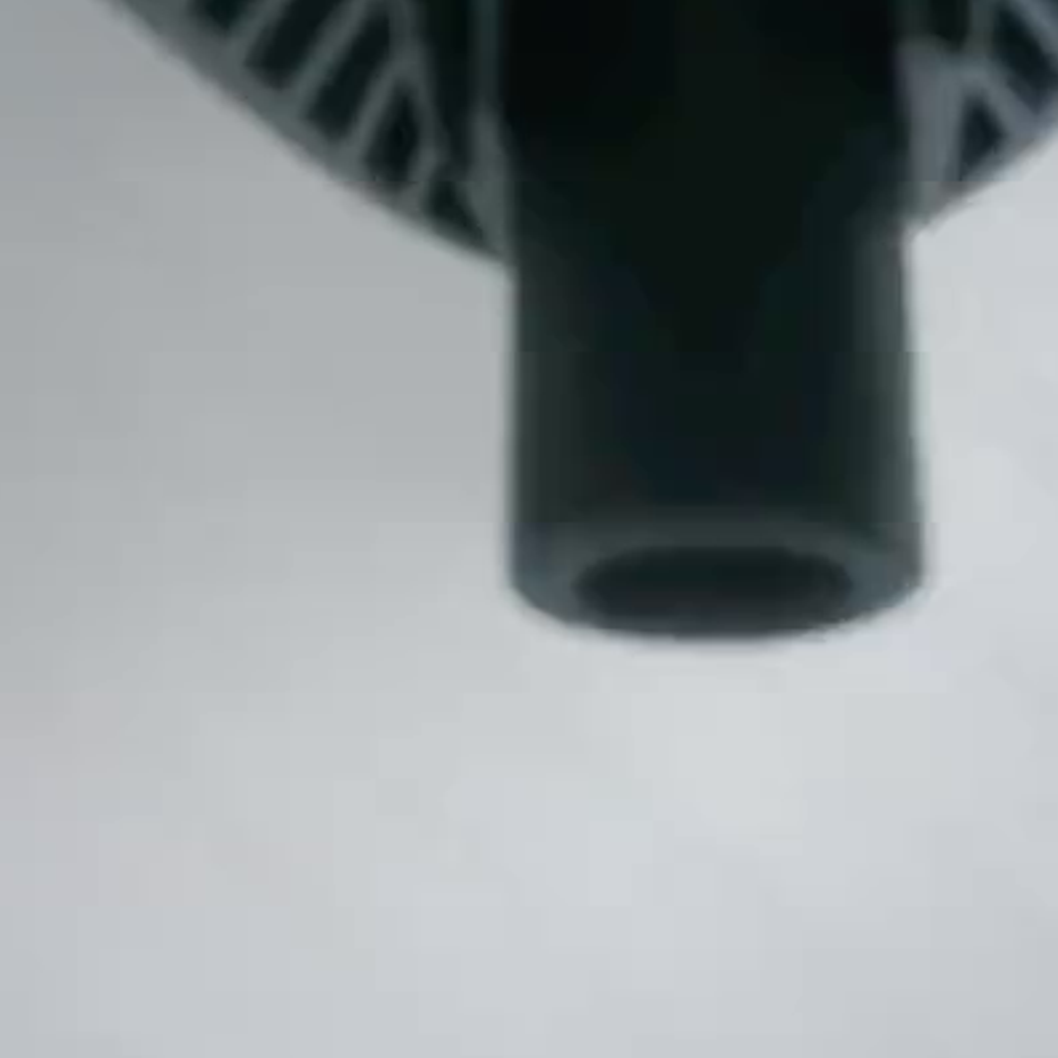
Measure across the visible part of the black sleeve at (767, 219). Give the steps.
Actual size ≈ 2.5 cm
Endpoints: (511, 227), (911, 216)
Size in pixels = √((911 − 511)² + (227 − 216)²) = 400 px
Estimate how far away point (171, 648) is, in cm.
16.7
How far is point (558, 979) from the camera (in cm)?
15.8
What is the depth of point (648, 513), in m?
0.07
